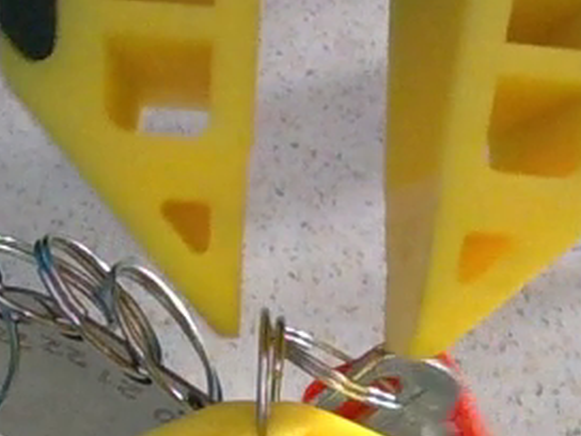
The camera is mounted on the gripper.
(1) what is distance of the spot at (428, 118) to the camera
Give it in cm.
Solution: 9.2
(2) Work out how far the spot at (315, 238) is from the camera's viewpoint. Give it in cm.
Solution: 34.2
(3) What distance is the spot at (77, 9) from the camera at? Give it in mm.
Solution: 77
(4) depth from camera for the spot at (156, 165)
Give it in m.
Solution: 0.082
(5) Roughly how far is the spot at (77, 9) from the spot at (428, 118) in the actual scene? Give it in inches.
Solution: 1.5
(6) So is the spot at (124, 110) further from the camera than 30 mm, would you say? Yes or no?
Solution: yes
